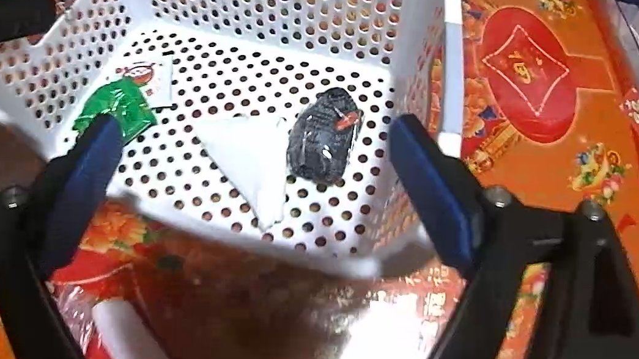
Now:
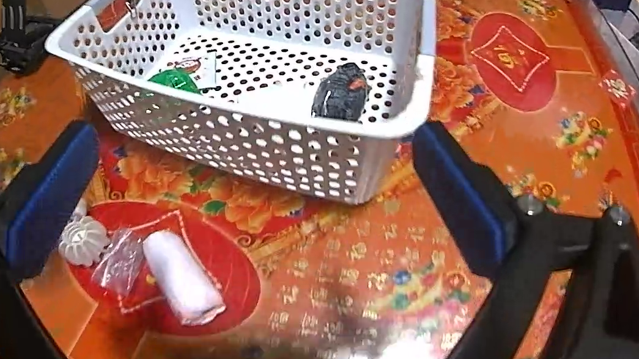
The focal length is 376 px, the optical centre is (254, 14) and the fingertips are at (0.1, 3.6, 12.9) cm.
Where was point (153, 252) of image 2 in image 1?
[102, 324]
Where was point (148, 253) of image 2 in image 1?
[98, 322]
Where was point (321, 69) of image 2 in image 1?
[301, 84]
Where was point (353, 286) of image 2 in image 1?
out of view
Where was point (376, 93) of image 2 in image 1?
[368, 121]
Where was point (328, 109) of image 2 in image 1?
[307, 157]
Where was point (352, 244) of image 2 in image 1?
[331, 315]
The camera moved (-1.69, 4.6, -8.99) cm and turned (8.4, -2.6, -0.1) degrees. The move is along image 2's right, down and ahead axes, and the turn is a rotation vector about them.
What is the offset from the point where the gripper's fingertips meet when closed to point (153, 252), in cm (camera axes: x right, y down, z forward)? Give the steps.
Match in image 1: (102, 324)
Lens distortion: too large to triangulate
Depth ≈ 22.7 cm
Right of the camera ≈ -7.4 cm
Down from the camera ≈ 17.4 cm
Offset = (right, down, depth) − fingertips = (-7.4, 17.4, 22.7) − (0.1, 3.6, 12.9) = (-7.5, 13.8, 9.8) cm
Would the fingertips close on that exact spot? no
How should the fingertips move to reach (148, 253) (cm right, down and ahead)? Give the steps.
Match in image 1: (98, 322)
Lens distortion: too large to triangulate
Depth ≈ 22.9 cm
Right of the camera ≈ -7.8 cm
Down from the camera ≈ 17.7 cm
Offset = (right, down, depth) − fingertips = (-7.8, 17.7, 22.9) − (0.1, 3.6, 12.9) = (-7.9, 14.1, 10.0) cm
Would the fingertips close on that exact spot? no
